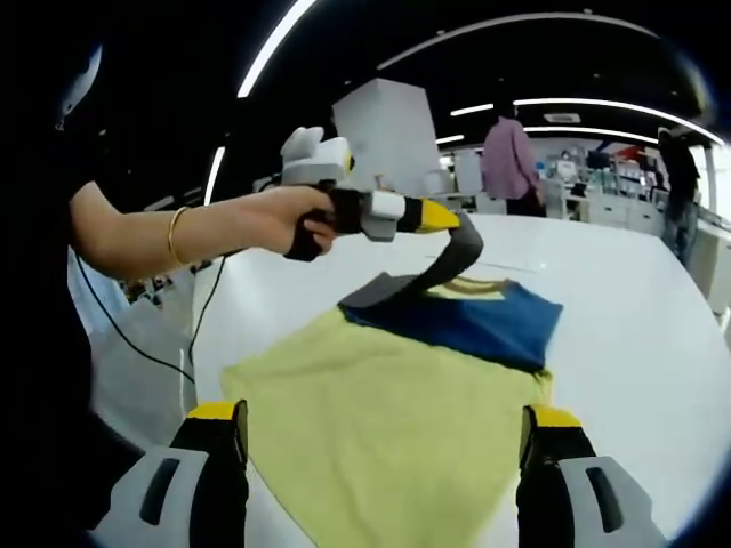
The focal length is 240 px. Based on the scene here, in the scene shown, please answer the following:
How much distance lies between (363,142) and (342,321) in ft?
10.789

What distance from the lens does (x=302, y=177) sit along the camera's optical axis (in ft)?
0.654

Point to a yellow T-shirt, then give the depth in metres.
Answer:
(377, 422), 0.197 metres

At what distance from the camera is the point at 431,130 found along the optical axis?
9.942 ft

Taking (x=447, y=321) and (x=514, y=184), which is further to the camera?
(x=514, y=184)

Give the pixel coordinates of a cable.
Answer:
(135,347)

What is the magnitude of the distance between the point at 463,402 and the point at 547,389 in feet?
0.279

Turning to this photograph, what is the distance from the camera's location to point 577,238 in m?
0.529

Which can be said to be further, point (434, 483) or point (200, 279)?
point (200, 279)

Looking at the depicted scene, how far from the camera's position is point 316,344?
0.330 m

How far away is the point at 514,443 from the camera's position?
141 millimetres

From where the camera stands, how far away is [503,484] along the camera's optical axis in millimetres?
113

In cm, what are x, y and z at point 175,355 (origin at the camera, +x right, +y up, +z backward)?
(-36.8, -11.3, -31.1)

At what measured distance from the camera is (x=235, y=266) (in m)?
1.078

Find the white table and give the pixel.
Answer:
(640, 344)

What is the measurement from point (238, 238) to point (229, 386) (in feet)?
0.715

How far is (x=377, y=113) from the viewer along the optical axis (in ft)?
8.265

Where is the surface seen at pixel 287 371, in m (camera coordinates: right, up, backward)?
(-0.118, -0.101, -0.285)

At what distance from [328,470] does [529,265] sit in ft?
1.600

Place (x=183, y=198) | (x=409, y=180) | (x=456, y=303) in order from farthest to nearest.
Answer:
(x=183, y=198) > (x=409, y=180) > (x=456, y=303)
